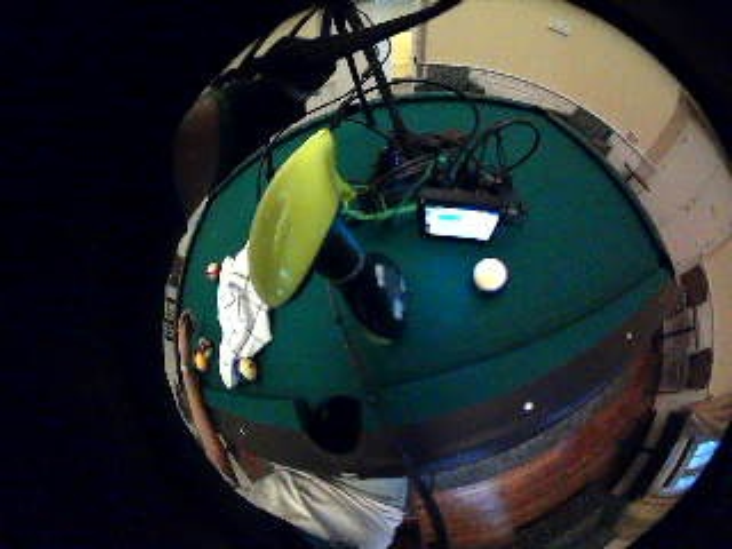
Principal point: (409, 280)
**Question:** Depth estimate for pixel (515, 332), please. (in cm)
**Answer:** approximately 24.8 centimetres

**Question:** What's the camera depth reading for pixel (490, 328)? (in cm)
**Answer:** approximately 25.5 centimetres

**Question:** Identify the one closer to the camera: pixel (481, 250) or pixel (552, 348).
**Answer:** pixel (552, 348)

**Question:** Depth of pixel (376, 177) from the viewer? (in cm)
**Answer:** approximately 32.4 centimetres

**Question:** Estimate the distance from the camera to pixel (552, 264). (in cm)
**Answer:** approximately 27.7 centimetres

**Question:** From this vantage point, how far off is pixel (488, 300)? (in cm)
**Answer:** approximately 26.9 centimetres

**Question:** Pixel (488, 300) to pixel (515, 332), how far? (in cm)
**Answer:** approximately 7.2 centimetres

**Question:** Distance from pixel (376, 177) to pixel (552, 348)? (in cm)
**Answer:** approximately 44.3 centimetres

